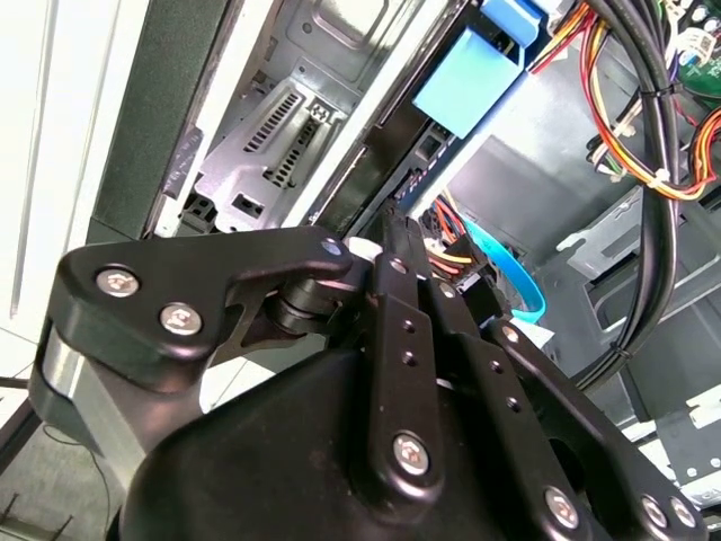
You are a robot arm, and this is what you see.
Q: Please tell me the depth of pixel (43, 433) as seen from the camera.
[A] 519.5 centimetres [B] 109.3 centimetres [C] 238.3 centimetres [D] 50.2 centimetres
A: C
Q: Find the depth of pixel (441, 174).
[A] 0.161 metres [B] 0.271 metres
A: A
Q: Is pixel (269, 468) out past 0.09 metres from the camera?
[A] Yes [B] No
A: B
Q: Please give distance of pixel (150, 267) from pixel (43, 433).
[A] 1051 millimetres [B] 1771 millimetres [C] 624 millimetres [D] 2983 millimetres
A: D
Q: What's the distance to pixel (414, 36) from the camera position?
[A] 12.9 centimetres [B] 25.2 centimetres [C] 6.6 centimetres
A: A
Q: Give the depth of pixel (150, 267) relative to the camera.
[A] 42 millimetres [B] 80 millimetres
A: B
